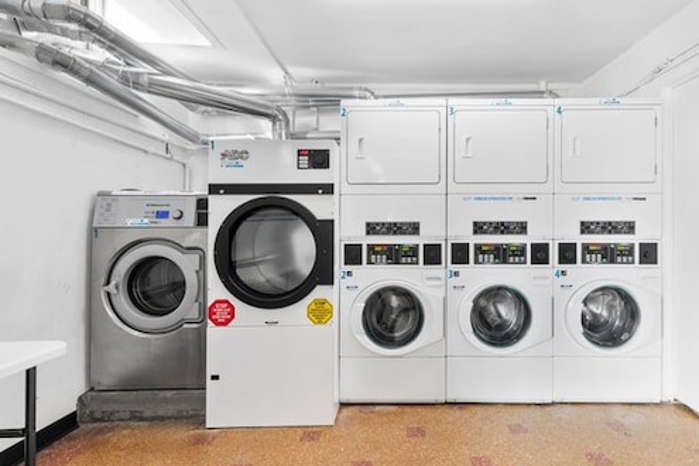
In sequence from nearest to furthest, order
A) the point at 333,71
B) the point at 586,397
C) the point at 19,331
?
the point at 19,331 → the point at 586,397 → the point at 333,71

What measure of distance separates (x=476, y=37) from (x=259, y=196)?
1.95m

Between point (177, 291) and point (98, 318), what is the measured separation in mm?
481

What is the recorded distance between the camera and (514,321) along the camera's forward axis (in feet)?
9.46

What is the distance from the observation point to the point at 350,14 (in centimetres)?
281

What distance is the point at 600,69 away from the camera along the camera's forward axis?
3.62 meters

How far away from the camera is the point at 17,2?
2.25 metres

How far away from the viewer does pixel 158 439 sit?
241 cm

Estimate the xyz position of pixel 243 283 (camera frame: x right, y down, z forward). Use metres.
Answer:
(-0.63, 0.30, 2.54)

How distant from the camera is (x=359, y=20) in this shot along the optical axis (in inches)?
113

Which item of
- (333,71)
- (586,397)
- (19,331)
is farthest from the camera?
(333,71)

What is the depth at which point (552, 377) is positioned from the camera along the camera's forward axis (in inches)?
109

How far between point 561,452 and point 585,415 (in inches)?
22.6

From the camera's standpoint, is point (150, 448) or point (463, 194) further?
point (463, 194)

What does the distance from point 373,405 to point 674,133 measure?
2.71 meters

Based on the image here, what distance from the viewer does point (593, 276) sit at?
2760 mm

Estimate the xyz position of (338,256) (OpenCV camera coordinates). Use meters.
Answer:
(-0.07, 0.15, 2.74)

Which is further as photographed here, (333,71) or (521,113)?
(333,71)

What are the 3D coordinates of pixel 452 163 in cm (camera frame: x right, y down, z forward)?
(70, -47, 283)

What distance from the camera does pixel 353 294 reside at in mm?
2816

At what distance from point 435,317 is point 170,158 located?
2.71 meters

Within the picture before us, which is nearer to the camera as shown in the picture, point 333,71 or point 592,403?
point 592,403

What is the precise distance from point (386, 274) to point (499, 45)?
1941 millimetres
